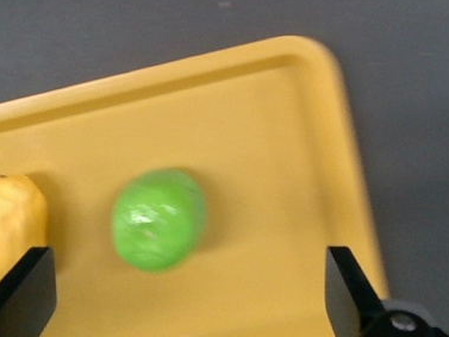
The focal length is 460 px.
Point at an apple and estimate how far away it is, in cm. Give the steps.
Position in the image: (160, 218)
Edges: (158, 170), (158, 270)
Size in pixels = 270 - 170 = 100 px
Actual size ≈ 7.7 cm
Distance = focal length · actual size / size in pixels = 460 · 7.7 / 100 = 35.4 cm
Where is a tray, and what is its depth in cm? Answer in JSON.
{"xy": [149, 81], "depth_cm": 36.2}
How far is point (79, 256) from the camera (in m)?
0.403
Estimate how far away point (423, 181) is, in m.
0.388
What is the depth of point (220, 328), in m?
0.403
